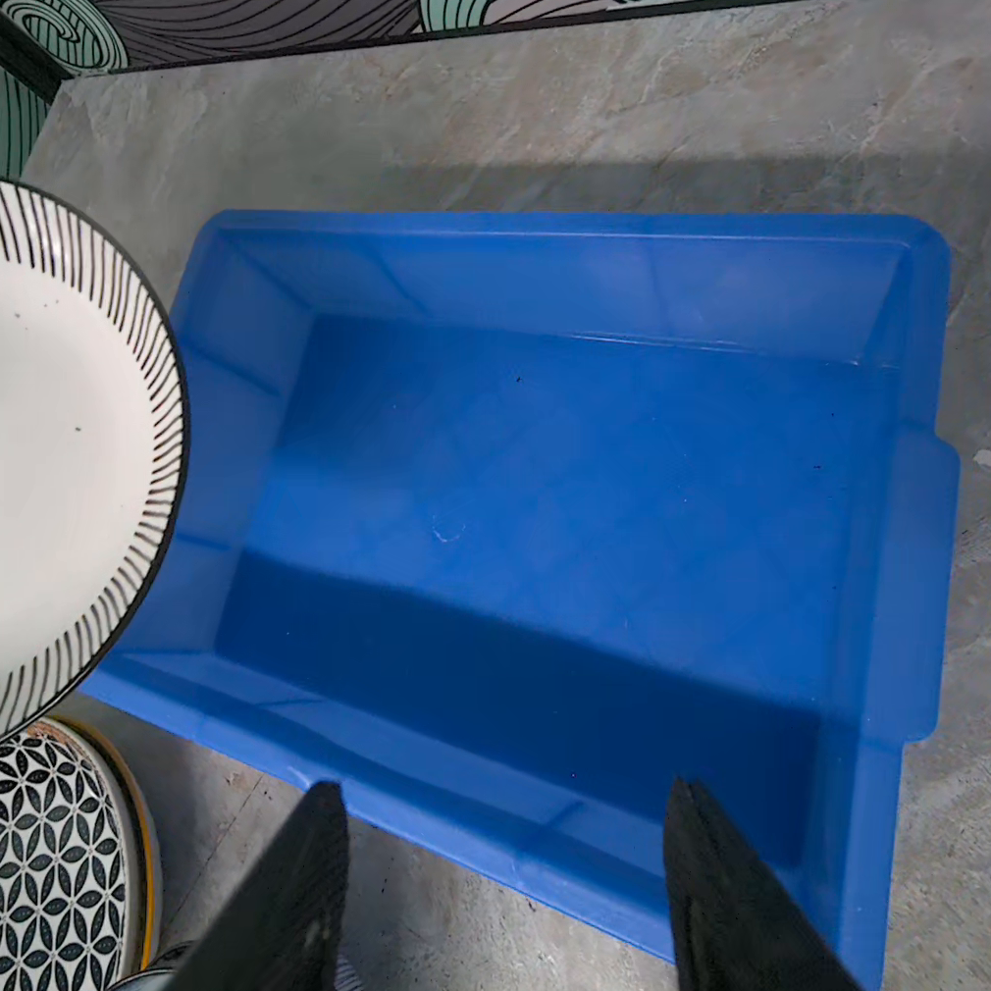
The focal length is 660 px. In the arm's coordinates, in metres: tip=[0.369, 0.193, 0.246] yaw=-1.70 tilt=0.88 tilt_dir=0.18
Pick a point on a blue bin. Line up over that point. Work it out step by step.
Blue bin: at (563, 548)
Where the gripper would land: (675, 740)
Error right in the image ≈ -0.047 m
Error up in the image ≈ 0.085 m
Image right, in the arm's axes = (cos(yaw), sin(yaw)) = (cos(-1.70), sin(-1.70)) = (-0.129, -0.992)
Image up, in the arm's axes = (-sin(yaw), cos(yaw)) = (0.992, -0.129)
Move = error right × image right + error up × image up = -0.047 × (-0.129, -0.992) + 0.085 × (0.992, -0.129) = (0.090, 0.036) m
Goal = tip + move = (0.369, 0.193) + (0.090, 0.036) = (0.459, 0.229) m
Distance to move = √(0.090² + 0.036²) = 0.097 m
Lined up already (within 0.02 m)? 0.097 ≥ 0.02, so no
